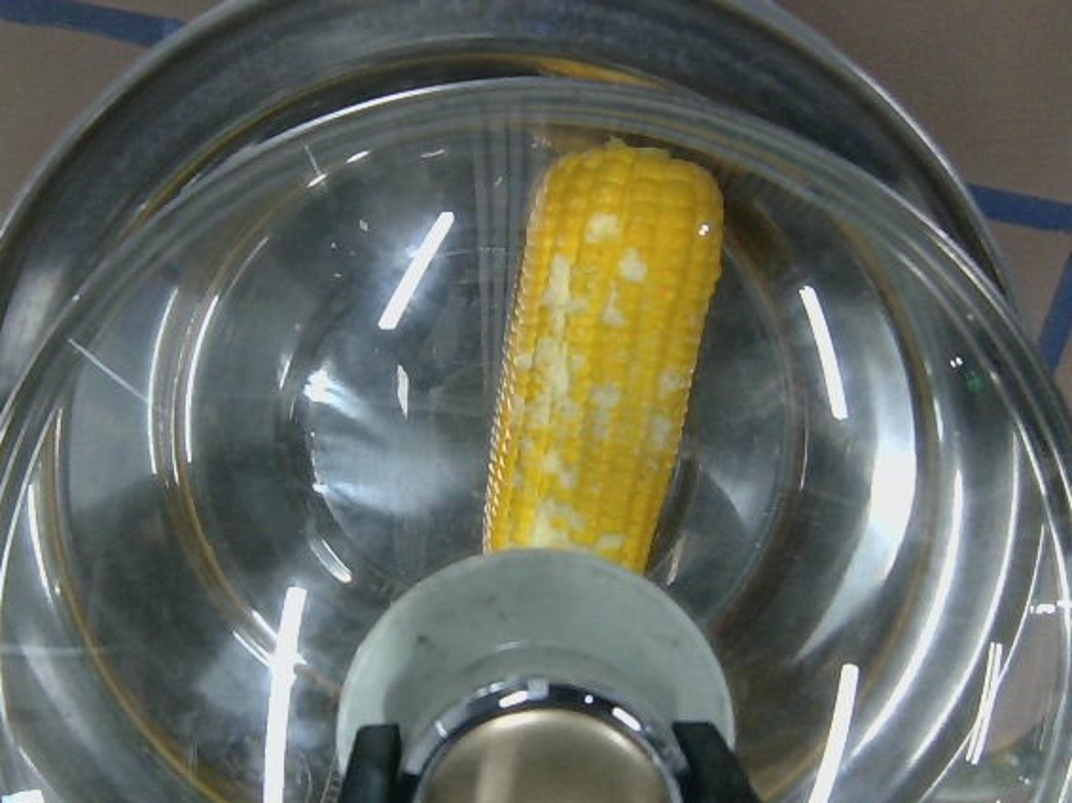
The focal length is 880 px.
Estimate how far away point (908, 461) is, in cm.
23.3
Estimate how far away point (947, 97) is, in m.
0.29
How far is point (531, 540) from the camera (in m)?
0.24
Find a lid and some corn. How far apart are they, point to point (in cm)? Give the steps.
Lid: pixel (241, 449), depth: about 27.2 cm
Corn: pixel (624, 241), depth: about 21.2 cm
Offset in the image plane: about 12.0 cm
Depth offset = 27.2 - 21.2 = 6.0 cm
Total distance = sqrt(offset in the image plane^2 + depth offset^2) = sqrt(12.0^2 + 6.0^2) = 13.4 cm
